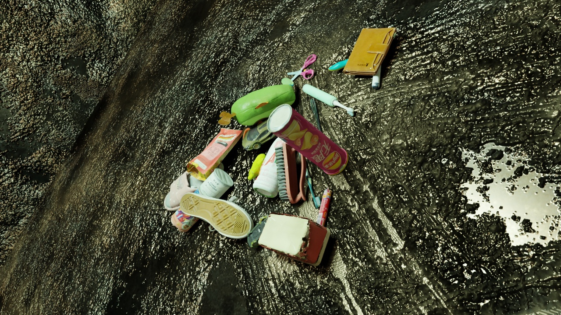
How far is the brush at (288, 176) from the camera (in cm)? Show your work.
Opposite edges: (289, 145), (292, 203)
Real span parallel to the image plane ≈ 14.3 cm
Apparent span = √((292 − 289)² + (203 − 145)²) = 58 px
Focal length ≈ 400 px
Depth = focal length × real span ÷ apparent span = 400 × 14.3 ÷ 58 = 98.6 cm
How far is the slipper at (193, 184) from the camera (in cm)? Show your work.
Opposite edges: (167, 210), (221, 162)
Real span parallel to the image plane ≈ 23.7 cm
Apparent span = √((221 − 167)² + (210 − 162)²) = 72 px
Depth = focal length × real span ÷ apparent span = 400 × 23.7 ÷ 72 = 131.7 cm
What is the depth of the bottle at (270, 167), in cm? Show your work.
Opposite edges: (277, 137), (269, 197)
Real span parallel to the image plane ≈ 16.0 cm
Apparent span = √((277 − 269)² + (197 − 137)²) = 61 px
Depth = focal length × real span ÷ apparent span = 400 × 16.0 ÷ 61 = 104.9 cm
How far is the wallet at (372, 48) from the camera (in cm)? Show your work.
Opposite edges: (343, 72), (395, 28)
Real span parallel to the image plane ≈ 17.0 cm
Apparent span = √((395 − 343)² + (72 − 28)²) = 68 px
Depth = focal length × real span ÷ apparent span = 400 × 17.0 ÷ 68 = 100.0 cm
